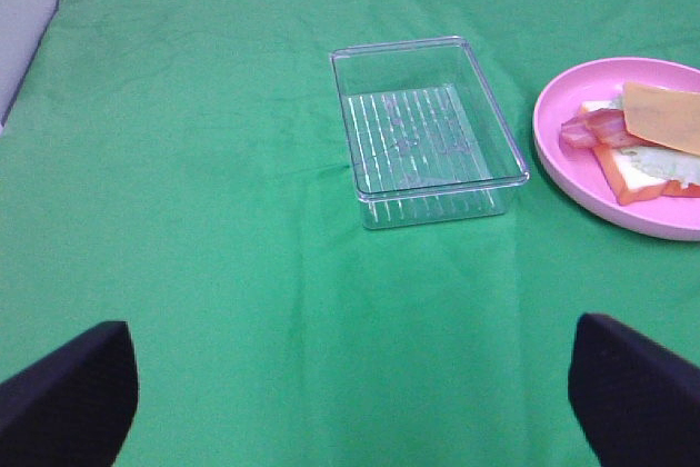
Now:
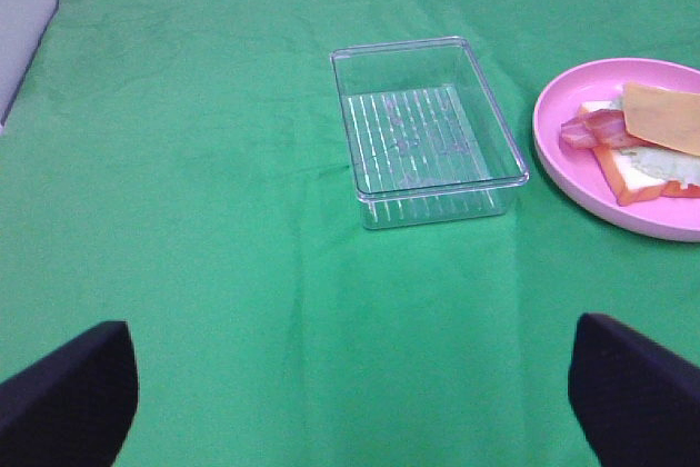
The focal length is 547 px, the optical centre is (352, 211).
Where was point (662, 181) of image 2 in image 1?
[662, 181]
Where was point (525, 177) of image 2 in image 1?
[525, 177]
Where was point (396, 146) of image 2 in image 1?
[396, 146]
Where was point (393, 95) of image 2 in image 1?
[393, 95]
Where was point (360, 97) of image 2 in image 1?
[360, 97]
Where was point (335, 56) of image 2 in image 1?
[334, 56]
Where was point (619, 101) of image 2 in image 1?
[619, 101]
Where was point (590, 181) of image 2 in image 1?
[590, 181]
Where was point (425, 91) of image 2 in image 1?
[424, 91]
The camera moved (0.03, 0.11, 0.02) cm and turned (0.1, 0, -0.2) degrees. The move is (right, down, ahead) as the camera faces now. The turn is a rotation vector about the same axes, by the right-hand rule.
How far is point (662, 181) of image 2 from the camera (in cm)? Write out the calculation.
Same point in image 1: (662, 181)
Lens distortion: small
Without the rotation = (662, 181) rotated by (-0.1, 0, 0.2) degrees = (662, 183)
Shift in y = 183 − 181 = 2 px, too small to triangulate
Estimated depth ≈ 44.4 cm
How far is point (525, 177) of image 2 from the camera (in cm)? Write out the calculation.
Same point in image 1: (525, 177)
Lens distortion: small
Without the rotation = (525, 177) rotated by (-0.1, 0, 0.2) degrees = (525, 179)
Shift in y = 179 − 177 = 2 px, too small to triangulate
Estimated depth ≈ 41.7 cm
